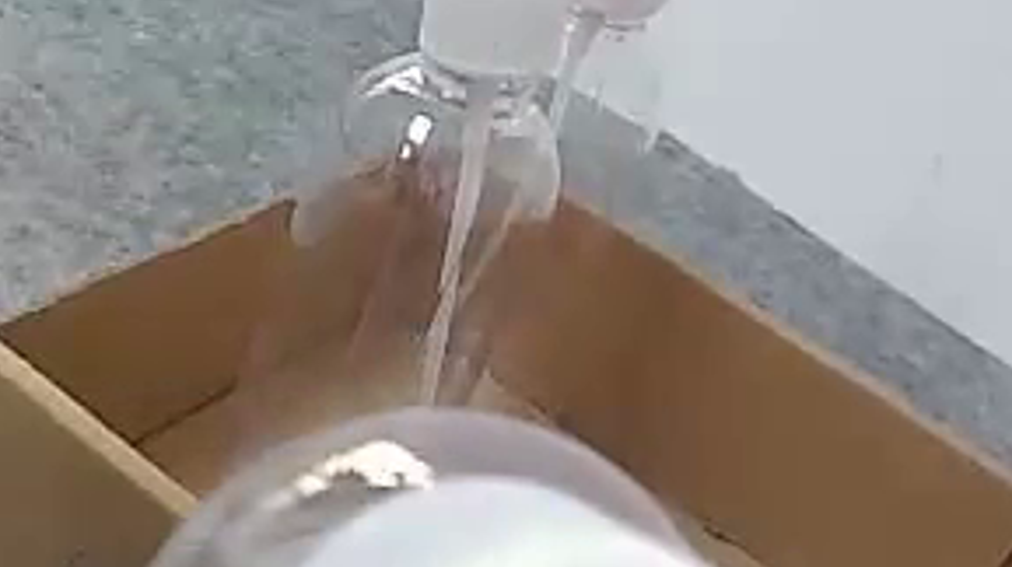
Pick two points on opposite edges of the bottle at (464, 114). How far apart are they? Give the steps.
True span ≈ 3.6 cm
Edges: (365, 73), (556, 153)
Span in pixels = √((556 - 365)² + (153 - 73)²) = 207 px
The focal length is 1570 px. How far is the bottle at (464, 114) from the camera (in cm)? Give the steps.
Depth = focal length × true span / span in pixels = 1570 × 3.6 / 207 = 27.3 cm
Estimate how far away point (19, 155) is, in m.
0.384
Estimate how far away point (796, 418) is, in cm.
34.1
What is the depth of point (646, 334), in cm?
35.3
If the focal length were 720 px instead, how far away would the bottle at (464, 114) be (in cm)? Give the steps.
Depth = focal length × true span / span in pixels = 720 × 3.6 / 207 = 12.5 cm
